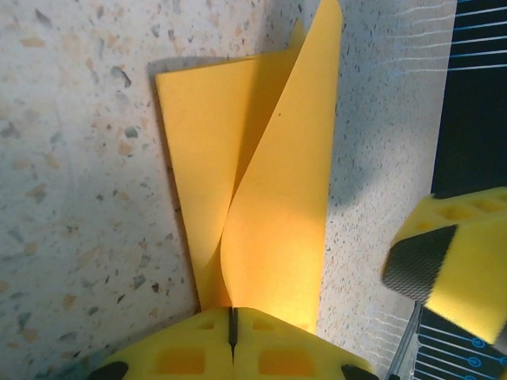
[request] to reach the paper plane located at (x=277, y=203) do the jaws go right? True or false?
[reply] True
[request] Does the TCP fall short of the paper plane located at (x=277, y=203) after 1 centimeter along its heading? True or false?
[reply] True
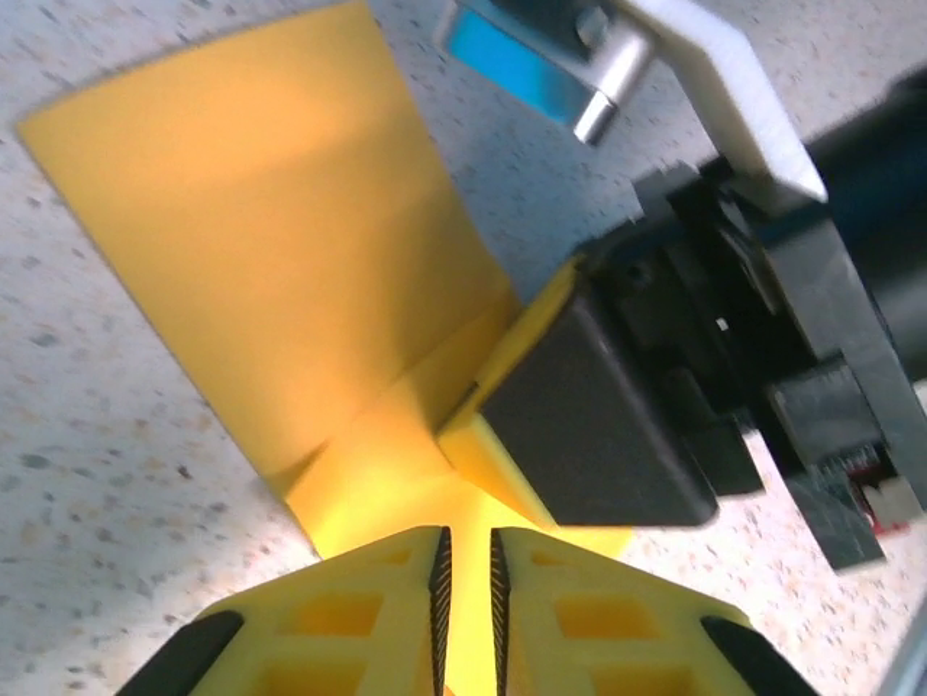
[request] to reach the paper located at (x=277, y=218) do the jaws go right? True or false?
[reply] False
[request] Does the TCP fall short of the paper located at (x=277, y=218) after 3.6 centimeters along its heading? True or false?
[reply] True
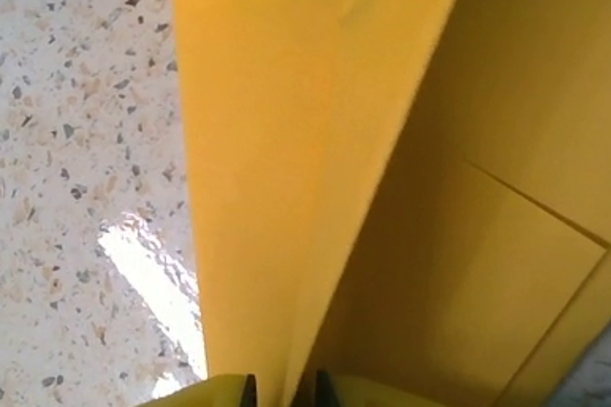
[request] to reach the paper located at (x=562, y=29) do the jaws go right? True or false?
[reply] True
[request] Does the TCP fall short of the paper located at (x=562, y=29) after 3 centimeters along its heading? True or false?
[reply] False
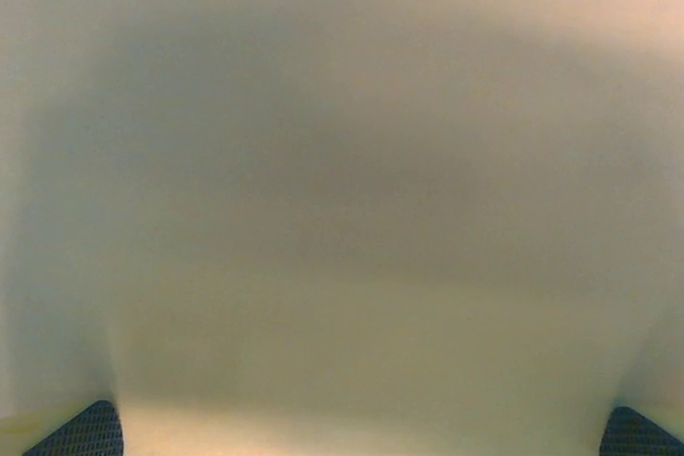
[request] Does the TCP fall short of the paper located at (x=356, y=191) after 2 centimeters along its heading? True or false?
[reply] False
